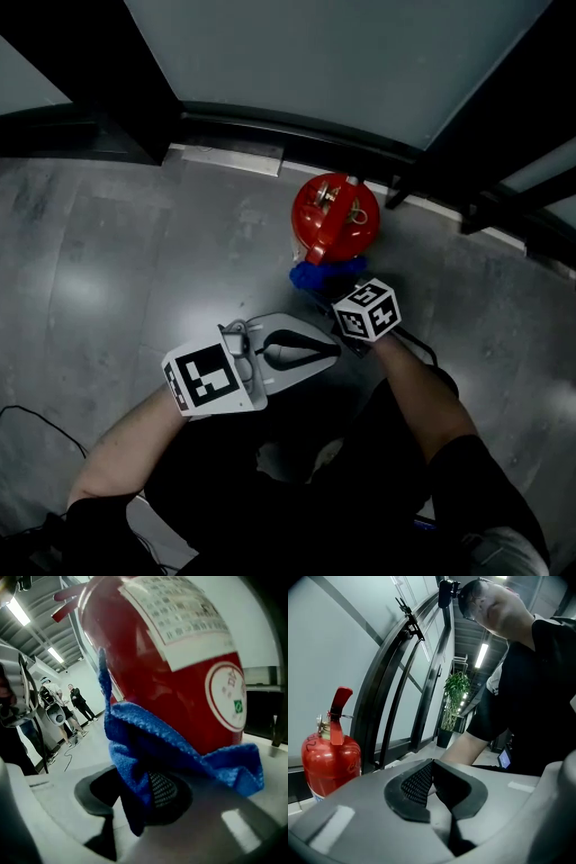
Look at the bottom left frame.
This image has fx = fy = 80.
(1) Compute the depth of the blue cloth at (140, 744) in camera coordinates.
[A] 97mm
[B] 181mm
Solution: A
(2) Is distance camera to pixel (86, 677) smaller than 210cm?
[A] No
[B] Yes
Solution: A
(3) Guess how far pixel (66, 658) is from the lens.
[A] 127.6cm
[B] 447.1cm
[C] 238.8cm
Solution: C
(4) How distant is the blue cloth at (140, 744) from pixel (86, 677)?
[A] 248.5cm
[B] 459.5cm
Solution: B
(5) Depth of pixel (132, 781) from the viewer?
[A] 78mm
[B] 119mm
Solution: A
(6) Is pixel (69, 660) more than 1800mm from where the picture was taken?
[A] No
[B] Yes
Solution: B
